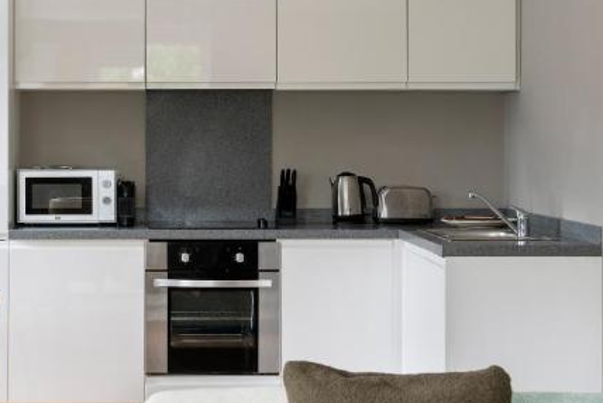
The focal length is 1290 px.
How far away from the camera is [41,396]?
20.7ft

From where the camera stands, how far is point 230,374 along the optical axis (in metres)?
6.46

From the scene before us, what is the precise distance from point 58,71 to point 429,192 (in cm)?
209

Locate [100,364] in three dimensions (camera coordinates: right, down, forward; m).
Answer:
(-0.99, 0.80, 6.33)

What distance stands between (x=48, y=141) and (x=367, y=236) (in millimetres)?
1834

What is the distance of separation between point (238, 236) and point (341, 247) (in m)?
0.51

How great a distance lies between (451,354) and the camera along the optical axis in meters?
5.55

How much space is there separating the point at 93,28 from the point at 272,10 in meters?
0.92

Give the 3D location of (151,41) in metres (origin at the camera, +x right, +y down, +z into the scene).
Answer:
(-0.76, -0.82, 6.55)

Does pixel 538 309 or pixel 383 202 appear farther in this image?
pixel 383 202

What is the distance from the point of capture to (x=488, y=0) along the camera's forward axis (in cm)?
672

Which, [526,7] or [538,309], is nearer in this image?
[538,309]

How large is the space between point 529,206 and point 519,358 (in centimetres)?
130

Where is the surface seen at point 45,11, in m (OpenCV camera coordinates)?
(-1.29, -0.96, 6.45)

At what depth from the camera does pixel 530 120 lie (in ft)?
22.0

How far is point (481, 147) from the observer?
721cm

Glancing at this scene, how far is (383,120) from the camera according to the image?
7.17m

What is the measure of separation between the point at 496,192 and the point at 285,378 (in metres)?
4.41

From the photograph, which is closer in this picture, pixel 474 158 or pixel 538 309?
pixel 538 309

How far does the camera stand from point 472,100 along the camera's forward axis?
23.6 feet

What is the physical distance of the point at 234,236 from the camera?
6402 mm
